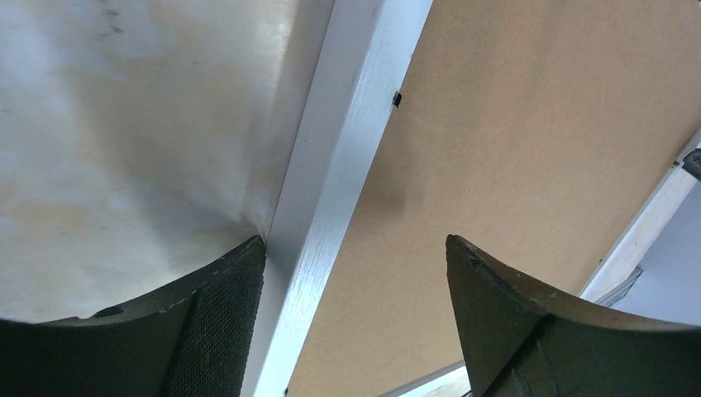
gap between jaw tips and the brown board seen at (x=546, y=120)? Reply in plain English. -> Approximately 14.0cm.
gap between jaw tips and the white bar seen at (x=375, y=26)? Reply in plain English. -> 8.3cm, roughly.
